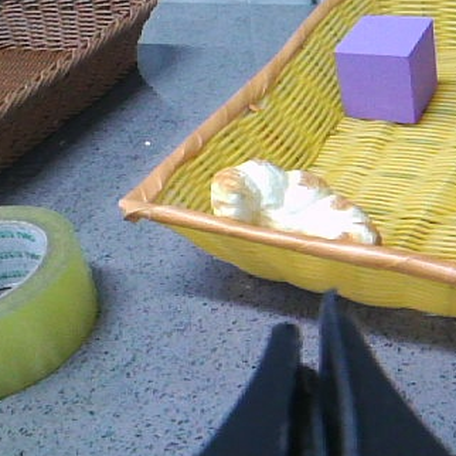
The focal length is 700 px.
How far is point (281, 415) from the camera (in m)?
0.083
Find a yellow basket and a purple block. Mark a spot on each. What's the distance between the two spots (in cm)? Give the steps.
Yellow basket: at (428, 179), depth ≈ 47.4 cm
Purple block: at (387, 54), depth ≈ 50.3 cm
Difference across the image ≈ 9.3 cm
Depth difference = 50.3 − 47.4 = 2.9 cm
Straight-line distance = √(difference across the image² + depth difference²) = √(9.3² + 2.9²) = 9.7 cm
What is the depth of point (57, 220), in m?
0.405
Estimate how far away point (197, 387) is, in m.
0.352
